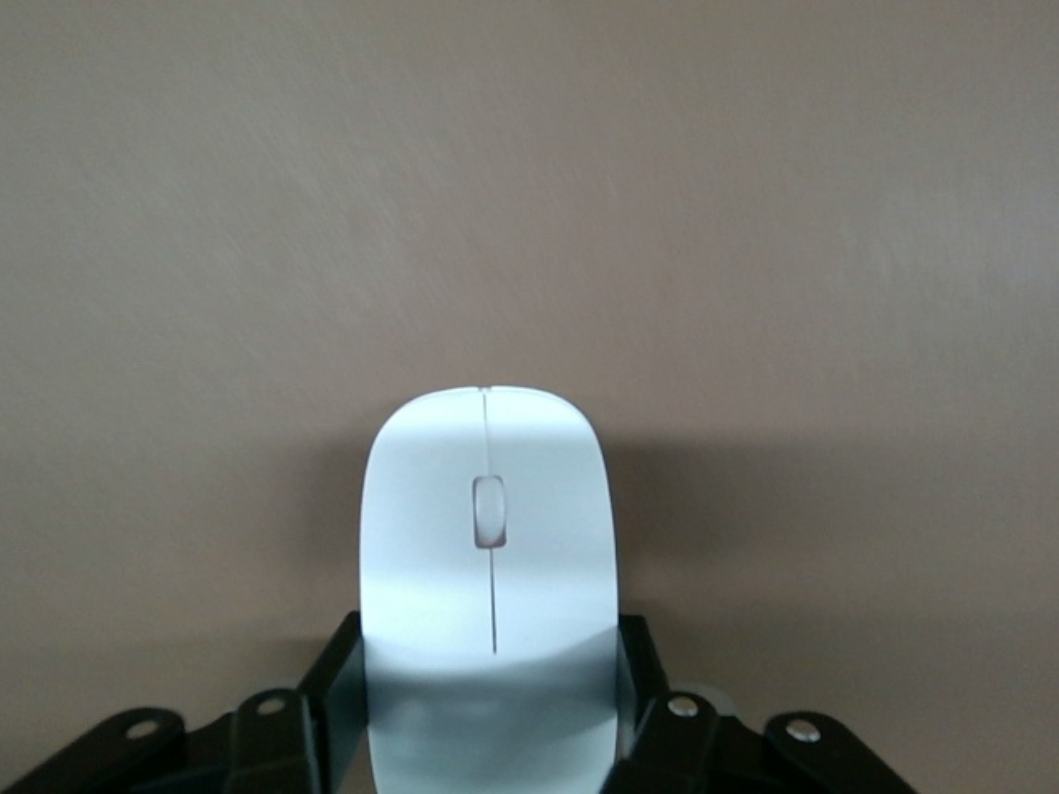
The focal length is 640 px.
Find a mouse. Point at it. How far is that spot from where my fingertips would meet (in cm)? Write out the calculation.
Where the fingertips would meet: pixel (494, 646), depth ≈ 16.4 cm
Mouse: pixel (490, 563), depth ≈ 14.6 cm
Forward = object depth - fingertip depth = 14.6 - 16.4 = -1.8 cm
Right of the fingertips ≈ 0.0 cm
Down from the fingertips ≈ -2.6 cm
Straight-line distance = √(forward² + right² + down²) = √((-1.8)² + 0.0² + (-2.6)²) = 3.2 cm
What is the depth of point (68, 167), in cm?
14.9
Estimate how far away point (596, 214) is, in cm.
16.3
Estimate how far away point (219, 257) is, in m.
0.155
